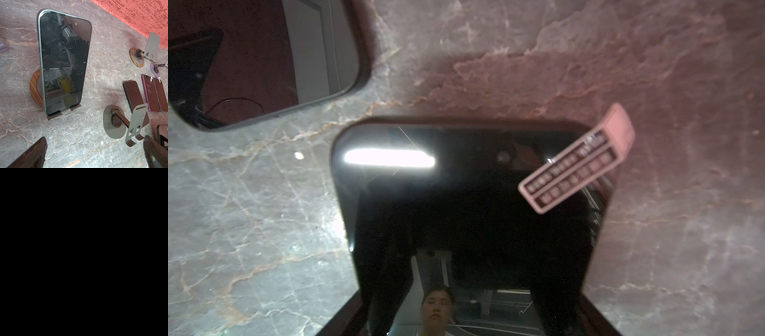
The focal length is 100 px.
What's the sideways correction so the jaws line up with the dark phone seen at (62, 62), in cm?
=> 4.4 centimeters to the left
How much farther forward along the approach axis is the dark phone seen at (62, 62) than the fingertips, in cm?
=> 7.4 centimeters
